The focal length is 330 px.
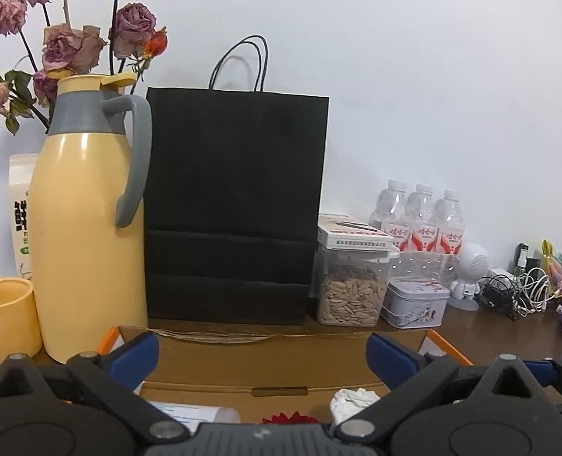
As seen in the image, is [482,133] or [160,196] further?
[482,133]

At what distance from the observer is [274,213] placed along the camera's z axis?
0.45 m

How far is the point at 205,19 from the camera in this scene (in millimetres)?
481

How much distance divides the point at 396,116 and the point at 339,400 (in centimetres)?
51.2

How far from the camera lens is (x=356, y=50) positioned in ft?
1.73

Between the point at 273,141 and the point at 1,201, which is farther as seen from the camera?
the point at 1,201

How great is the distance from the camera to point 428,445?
0.05m

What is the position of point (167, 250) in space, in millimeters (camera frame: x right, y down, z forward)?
(-157, 30, 434)

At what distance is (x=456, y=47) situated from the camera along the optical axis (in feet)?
1.80

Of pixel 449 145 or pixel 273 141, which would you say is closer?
pixel 273 141

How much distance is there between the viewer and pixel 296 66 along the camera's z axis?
0.52m

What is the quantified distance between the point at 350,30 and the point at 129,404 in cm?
63.8

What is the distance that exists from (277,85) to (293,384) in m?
0.46

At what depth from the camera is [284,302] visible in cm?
46.2

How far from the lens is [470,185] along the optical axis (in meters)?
0.61

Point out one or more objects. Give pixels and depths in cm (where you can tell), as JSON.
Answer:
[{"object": "crumpled white tissue", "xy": [353, 399], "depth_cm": 22.5}, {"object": "yellow jug", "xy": [86, 242], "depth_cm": 27.5}, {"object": "tin", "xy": [418, 303], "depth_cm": 47.8}, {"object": "seed jar", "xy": [353, 294], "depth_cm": 46.5}, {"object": "red flower", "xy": [292, 420]}, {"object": "black paper bag", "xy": [235, 207], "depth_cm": 44.0}]

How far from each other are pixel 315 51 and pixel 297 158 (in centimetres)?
24.3

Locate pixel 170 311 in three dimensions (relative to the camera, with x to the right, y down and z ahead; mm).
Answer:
(-161, 122, 447)
